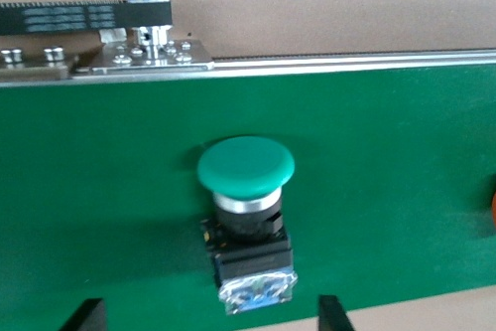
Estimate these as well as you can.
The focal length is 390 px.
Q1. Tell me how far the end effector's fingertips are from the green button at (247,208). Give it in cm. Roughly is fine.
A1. The gap is 5 centimetres.

